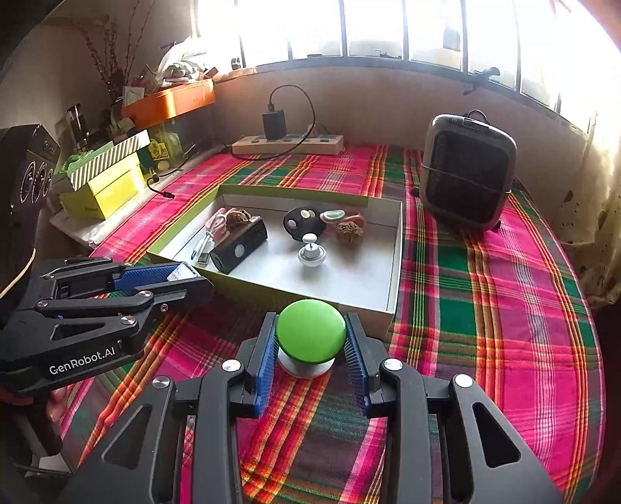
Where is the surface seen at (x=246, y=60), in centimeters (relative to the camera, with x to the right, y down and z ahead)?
(-17.2, -55.3, 46.9)

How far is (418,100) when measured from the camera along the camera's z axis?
0.405 metres

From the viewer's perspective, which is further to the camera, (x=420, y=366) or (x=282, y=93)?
(x=282, y=93)

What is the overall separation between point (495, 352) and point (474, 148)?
21.1cm

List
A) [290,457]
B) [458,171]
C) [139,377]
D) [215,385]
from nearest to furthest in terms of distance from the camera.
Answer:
[215,385] < [290,457] < [139,377] < [458,171]

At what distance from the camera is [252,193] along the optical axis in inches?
11.89

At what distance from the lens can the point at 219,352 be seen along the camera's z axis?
171 mm

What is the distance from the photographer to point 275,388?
0.150 m

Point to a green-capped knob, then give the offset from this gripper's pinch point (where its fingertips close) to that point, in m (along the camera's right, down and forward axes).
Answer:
(311, 330), offset (0.000, -0.004, -0.022)

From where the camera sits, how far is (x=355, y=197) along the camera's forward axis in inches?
10.17

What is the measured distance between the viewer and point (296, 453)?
0.115 m

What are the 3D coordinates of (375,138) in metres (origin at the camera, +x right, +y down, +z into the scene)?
(0.163, -0.295, 0.511)

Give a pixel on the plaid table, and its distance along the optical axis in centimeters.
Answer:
[485, 310], 17.4 centimeters

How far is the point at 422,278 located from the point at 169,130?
63.8cm

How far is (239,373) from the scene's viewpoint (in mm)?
75

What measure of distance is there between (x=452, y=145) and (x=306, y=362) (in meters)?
0.267

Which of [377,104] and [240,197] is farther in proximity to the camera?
[377,104]

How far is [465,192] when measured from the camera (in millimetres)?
229

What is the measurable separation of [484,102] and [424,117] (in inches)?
6.44
